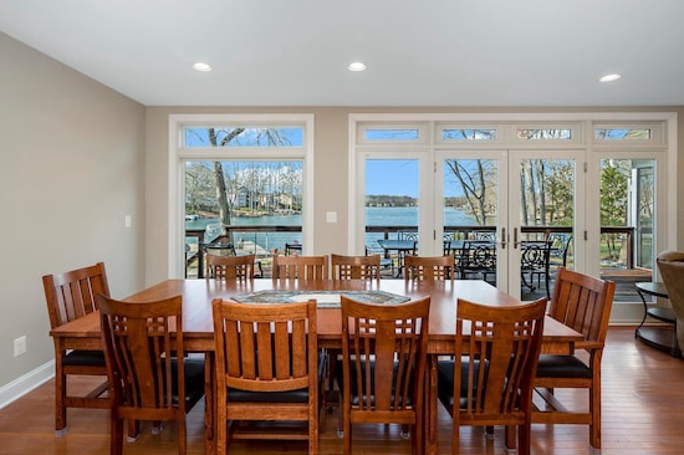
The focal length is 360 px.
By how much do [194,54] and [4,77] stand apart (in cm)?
124

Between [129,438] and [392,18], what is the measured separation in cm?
291

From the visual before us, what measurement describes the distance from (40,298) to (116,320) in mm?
1728

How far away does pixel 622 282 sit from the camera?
4.39 m

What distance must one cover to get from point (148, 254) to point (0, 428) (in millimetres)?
2205

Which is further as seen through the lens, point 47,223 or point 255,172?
point 255,172

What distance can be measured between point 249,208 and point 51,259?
2017 millimetres

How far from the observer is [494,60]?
2.92 metres

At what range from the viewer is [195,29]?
7.93 ft

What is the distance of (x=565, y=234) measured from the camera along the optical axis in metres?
4.26

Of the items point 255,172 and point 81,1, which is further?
point 255,172

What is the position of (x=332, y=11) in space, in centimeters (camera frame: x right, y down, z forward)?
(-6, -129, 223)

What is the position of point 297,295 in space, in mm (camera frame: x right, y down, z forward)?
(-276, 424, 2256)

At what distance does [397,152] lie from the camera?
421 cm

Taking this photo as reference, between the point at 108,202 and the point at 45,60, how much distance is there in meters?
1.25

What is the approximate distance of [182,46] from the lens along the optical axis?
2657 millimetres

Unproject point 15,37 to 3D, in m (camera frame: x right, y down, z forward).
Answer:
(-2.25, -1.30, 2.49)

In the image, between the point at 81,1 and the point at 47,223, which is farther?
the point at 47,223

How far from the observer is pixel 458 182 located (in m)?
4.25

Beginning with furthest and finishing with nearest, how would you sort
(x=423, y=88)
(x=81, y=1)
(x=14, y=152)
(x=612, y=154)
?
(x=612, y=154), (x=423, y=88), (x=14, y=152), (x=81, y=1)

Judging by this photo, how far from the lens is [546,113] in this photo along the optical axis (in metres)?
4.12

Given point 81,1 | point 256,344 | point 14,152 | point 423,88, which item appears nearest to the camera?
point 256,344

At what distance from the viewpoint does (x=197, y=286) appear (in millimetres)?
2592
